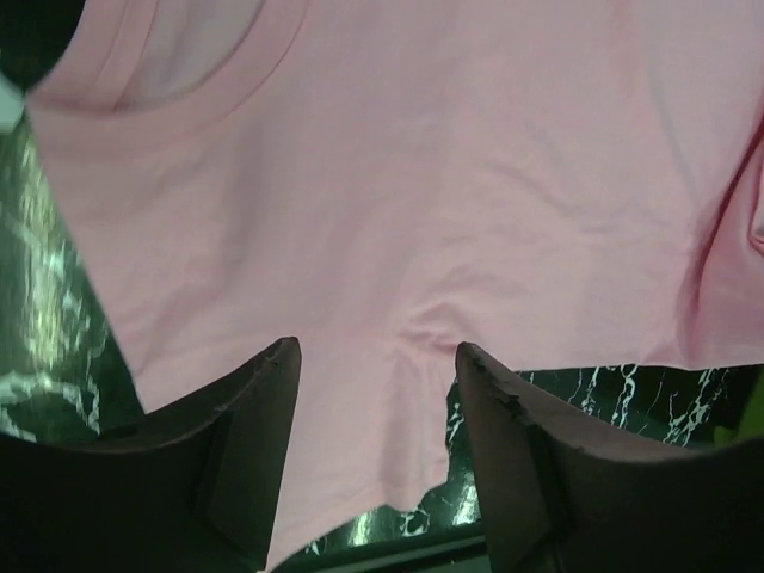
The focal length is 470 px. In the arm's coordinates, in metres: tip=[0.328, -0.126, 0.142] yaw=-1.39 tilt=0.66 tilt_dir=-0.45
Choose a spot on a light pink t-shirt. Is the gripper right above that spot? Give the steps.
Light pink t-shirt: at (386, 182)
Spot straight below the gripper: (283, 252)
Offset right in the picture ≈ 0.062 m
Offset up in the picture ≈ 0.037 m
Picture right, in the arm's axes = (cos(yaw), sin(yaw)) = (cos(-1.39), sin(-1.39)) = (0.180, -0.984)
Picture up, in the arm's axes = (-sin(yaw), cos(yaw)) = (0.984, 0.180)
Move = offset right × picture right + offset up × picture up = 0.062 × (0.180, -0.984) + 0.037 × (0.984, 0.180) = (0.048, -0.054) m
Target = tip + move = (0.328, -0.126) + (0.048, -0.054) = (0.376, -0.180) m
Length of the move = √(0.048² + (-0.054)²) = 0.072 m
Lined up (within 0.02 m)? 0.072 ≥ 0.02, so no
